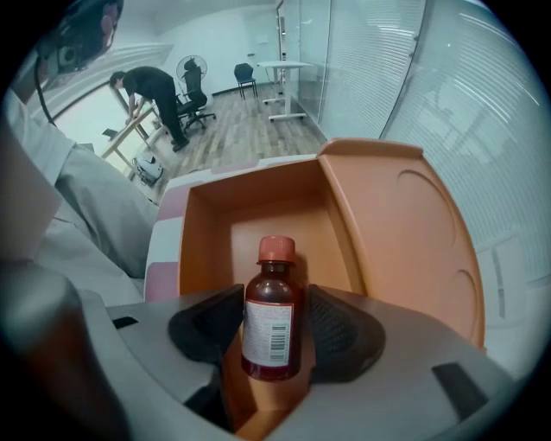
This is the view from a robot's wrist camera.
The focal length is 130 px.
Is it point [207, 175] or the open orange box located at [258, 214] that's farther from the camera? It may not be in the frame, in which case answer "missing". -> Point [207, 175]
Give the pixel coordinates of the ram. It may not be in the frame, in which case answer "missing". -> missing
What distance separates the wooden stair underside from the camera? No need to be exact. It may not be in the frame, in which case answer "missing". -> missing
Give a pixel on a small brown bottle, and its distance along the optical axis in cm. It may not be in the frame, in which case answer "missing". -> [271, 318], 7 centimetres
